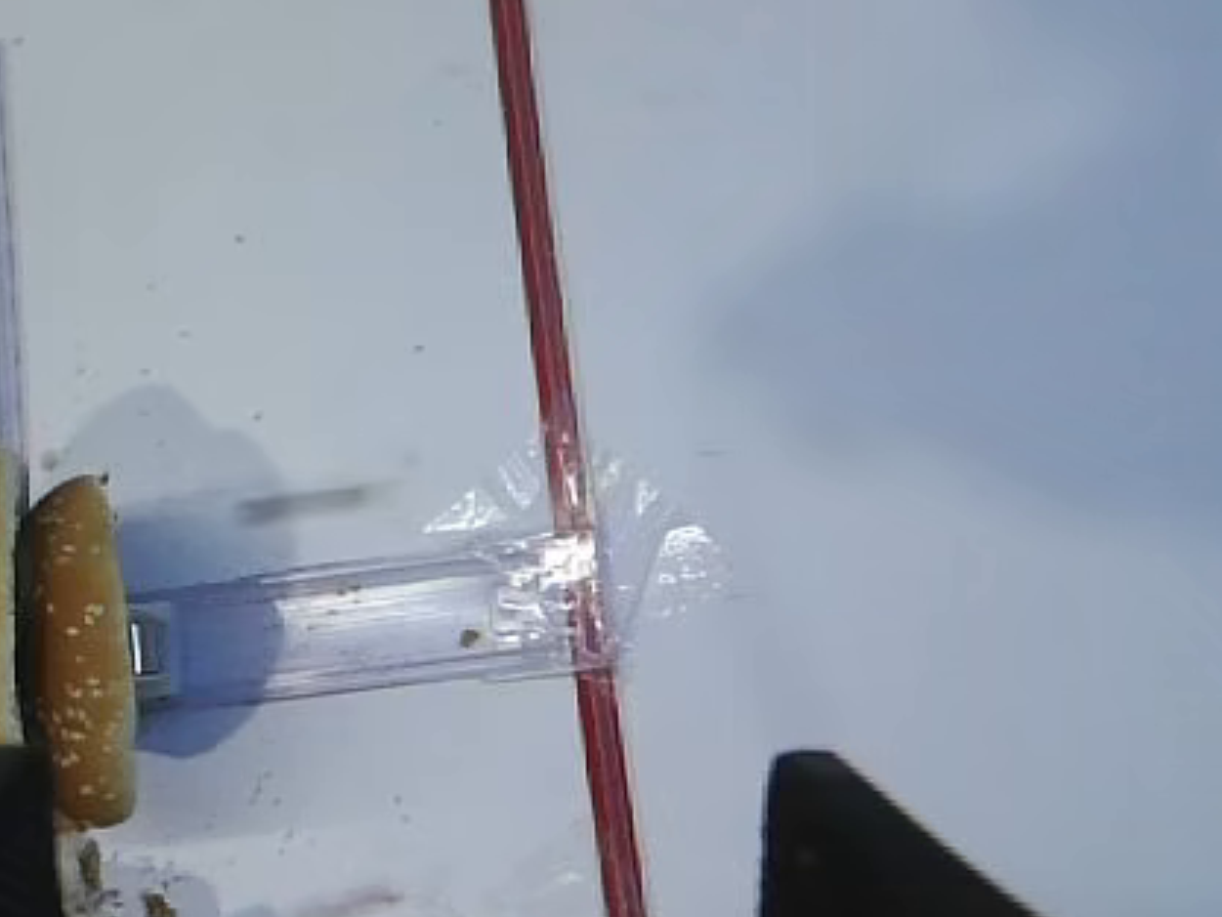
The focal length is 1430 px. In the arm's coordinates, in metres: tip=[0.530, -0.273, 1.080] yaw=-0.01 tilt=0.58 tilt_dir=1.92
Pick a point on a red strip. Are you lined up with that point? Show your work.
Red strip: at (622, 874)
Where the gripper would land: (633, 749)
Gap right in the image ≈ -0.004 m
Gap up in the image ≈ -0.033 m
Image right, in the arm's axes = (cos(yaw), sin(yaw)) = (cos(-0.01), sin(-0.01)) = (1.000, -0.010)
Image up, in the arm's axes = (-sin(yaw), cos(yaw)) = (0.010, 1.000)
Move = gap right × image right + gap up × image up = -0.004 × (1.000, -0.010) + (-0.033) × (0.010, 1.000) = (-0.004, -0.033) m
Target = tip + move = (0.530, -0.273) + (-0.004, -0.033) = (0.526, -0.306) m
Distance to move = √((-0.004)² + (-0.033)²) = 0.033 m
Lined up (within 0.02 m)? 0.033 ≥ 0.02, so no
